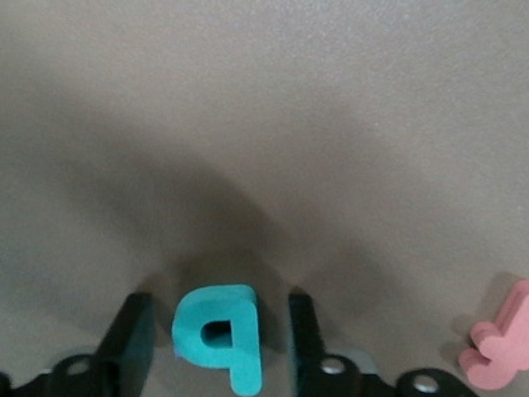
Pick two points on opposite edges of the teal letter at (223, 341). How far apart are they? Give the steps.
Real size ≈ 2.3 cm
Opposite edges: (174, 345), (258, 339)
Size in the image = √((258 − 174)² + (345 − 339)²) = 84 px
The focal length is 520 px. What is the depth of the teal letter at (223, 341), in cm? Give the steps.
Distance = focal length × real size ÷ size in the image = 520 × 2.3 ÷ 84 = 14.2 cm
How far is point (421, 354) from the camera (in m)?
0.154
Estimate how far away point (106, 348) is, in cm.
12.8
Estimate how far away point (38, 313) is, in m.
0.155
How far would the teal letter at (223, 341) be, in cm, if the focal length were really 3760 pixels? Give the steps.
Distance = focal length × real size ÷ size in the image = 3760 × 2.3 ÷ 84 = 103.0 cm
